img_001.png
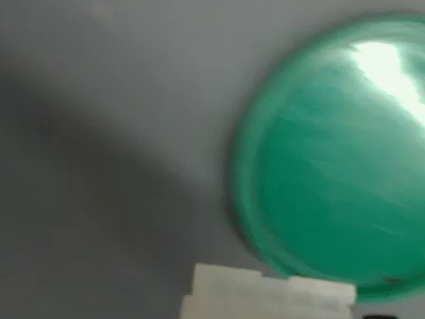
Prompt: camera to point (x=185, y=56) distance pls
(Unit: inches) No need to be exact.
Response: 7

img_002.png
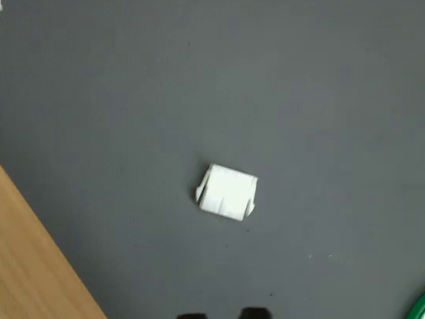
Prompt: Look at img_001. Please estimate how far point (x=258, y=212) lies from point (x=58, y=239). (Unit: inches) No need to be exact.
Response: 2

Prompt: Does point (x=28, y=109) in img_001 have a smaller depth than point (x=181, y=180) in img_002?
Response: Yep

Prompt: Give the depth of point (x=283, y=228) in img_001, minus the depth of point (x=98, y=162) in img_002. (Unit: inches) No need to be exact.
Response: -2

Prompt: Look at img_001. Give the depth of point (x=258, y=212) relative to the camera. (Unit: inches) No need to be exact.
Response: 7

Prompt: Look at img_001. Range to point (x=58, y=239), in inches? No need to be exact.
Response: 7

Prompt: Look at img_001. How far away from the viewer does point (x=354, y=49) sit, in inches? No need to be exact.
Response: 7

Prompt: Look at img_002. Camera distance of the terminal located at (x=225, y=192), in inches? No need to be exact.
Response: 10

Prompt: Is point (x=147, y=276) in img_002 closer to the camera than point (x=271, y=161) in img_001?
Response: Nope

